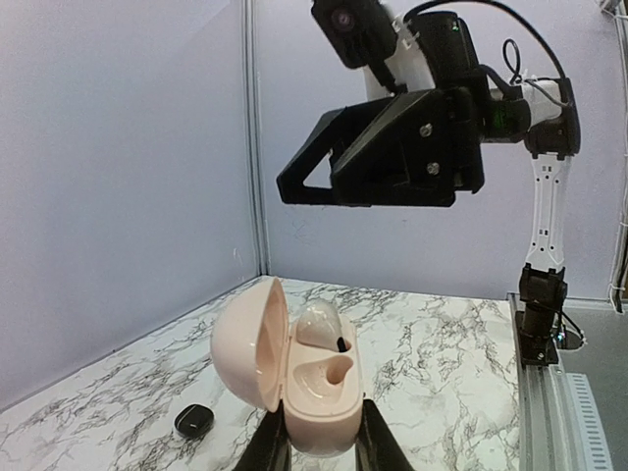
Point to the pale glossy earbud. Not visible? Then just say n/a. [323, 326]
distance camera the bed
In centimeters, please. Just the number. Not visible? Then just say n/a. n/a
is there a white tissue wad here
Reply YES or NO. NO
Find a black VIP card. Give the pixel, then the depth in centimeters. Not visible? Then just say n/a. n/a
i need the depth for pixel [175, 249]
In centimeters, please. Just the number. 74.6
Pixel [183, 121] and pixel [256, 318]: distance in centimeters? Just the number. 79.5
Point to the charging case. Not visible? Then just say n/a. [304, 378]
